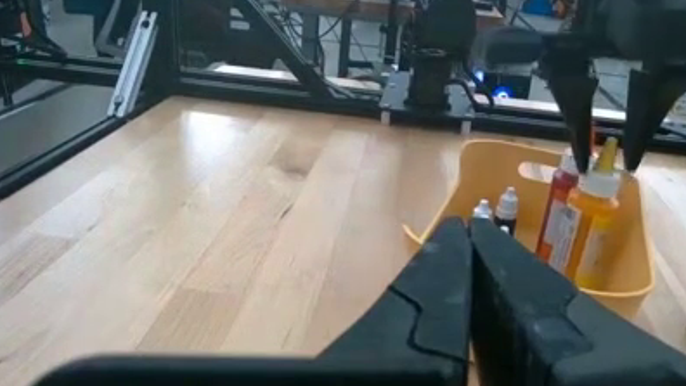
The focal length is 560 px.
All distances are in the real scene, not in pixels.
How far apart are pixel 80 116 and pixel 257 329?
0.472 meters

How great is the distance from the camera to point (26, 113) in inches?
28.18

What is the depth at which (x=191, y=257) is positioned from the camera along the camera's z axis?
1.424 ft

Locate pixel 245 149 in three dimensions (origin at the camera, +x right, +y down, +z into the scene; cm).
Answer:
(-10.6, -4.8, 63.1)

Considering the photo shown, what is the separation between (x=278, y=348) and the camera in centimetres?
34.9

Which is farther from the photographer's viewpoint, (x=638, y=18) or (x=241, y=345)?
(x=241, y=345)

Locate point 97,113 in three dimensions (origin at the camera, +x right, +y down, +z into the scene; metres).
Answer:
(-0.303, -0.101, 0.731)

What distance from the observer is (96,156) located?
1.927 ft

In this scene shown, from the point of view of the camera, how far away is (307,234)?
0.471 m

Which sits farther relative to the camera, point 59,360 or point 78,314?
point 78,314

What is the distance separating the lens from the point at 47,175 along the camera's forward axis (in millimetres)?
545

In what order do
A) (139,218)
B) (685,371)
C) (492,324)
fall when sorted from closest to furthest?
1. (685,371)
2. (492,324)
3. (139,218)

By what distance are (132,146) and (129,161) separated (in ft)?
0.127

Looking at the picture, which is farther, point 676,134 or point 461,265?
point 676,134

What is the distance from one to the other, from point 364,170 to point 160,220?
213mm

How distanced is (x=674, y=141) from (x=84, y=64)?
2.696ft

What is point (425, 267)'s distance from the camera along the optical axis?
84mm

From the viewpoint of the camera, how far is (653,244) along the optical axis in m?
0.487

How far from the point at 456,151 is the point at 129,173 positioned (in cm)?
35.6

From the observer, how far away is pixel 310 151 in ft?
2.093

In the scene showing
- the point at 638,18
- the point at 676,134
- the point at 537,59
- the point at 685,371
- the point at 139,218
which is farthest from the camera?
the point at 676,134

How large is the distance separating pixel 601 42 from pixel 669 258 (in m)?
0.241

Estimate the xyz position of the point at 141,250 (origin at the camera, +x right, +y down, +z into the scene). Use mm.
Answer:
(-148, 41, 438)
